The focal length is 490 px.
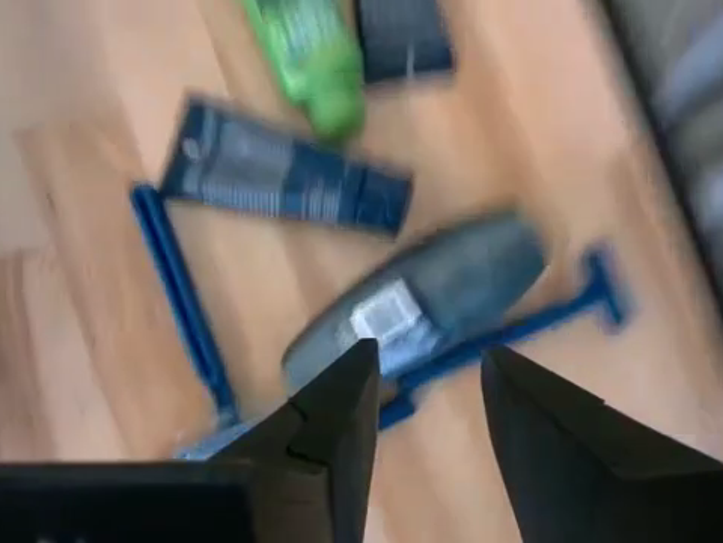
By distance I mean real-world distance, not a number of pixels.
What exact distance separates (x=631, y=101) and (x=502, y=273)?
0.433 feet

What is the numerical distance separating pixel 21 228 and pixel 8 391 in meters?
0.064

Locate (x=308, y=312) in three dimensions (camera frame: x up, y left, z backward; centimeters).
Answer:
(-1.8, 2.3, -21.3)

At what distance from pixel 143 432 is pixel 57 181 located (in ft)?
0.351

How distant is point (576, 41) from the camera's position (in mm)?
244

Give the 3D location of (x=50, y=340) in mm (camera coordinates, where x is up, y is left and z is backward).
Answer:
(-27, 123, -197)

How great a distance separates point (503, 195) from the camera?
23.0 cm

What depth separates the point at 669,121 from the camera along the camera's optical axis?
24.9 cm

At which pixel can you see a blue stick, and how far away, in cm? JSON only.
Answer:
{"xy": [505, 326], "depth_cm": 22.3}

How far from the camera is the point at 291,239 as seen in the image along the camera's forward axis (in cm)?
21.4

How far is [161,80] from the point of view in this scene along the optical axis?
212 millimetres

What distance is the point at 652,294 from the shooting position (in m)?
0.237

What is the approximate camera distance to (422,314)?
7.55 inches

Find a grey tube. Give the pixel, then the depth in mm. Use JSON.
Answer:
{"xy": [419, 294], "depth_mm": 193}

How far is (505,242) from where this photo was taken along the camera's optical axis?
198 millimetres

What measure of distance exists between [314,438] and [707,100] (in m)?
0.297
